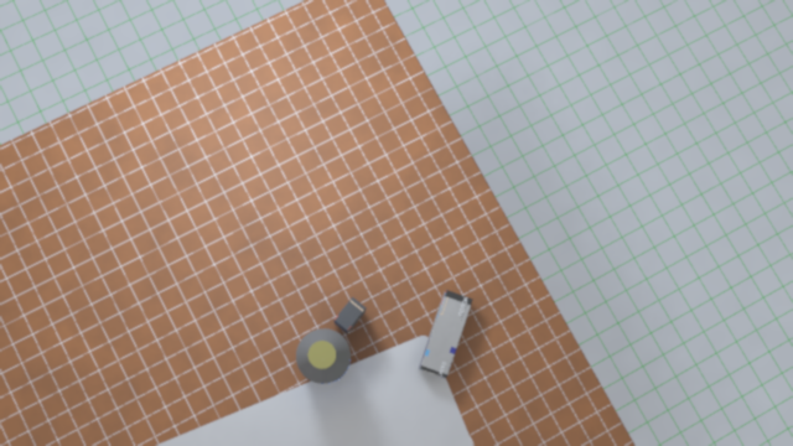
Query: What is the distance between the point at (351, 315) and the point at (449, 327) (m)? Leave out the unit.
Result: 0.127
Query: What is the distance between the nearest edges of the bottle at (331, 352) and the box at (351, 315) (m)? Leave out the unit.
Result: 0.010
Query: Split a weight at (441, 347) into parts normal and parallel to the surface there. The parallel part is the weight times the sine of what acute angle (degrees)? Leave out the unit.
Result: 0
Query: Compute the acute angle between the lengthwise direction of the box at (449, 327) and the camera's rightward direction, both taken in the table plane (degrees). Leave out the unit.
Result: 71
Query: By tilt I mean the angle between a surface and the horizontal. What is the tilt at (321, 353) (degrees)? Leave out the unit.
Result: 0
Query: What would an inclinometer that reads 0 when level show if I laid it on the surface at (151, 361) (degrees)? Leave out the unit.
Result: 0
